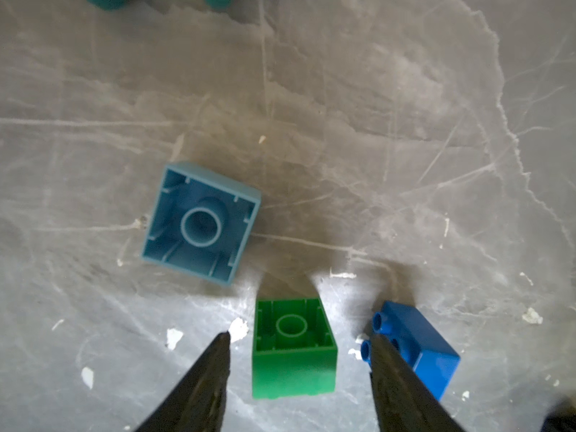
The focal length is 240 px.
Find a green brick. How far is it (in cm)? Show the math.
Location: (295, 350)
Opposite edges: (253, 348), (337, 348)
Size in the image = 337 - 253 = 84 px
True size ≈ 3.2 cm
Distance = focal length · true size / size in the image = 240 · 3.2 / 84 = 9.1 cm
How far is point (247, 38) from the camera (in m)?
0.09
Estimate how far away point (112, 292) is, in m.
0.11
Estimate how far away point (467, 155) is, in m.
0.11
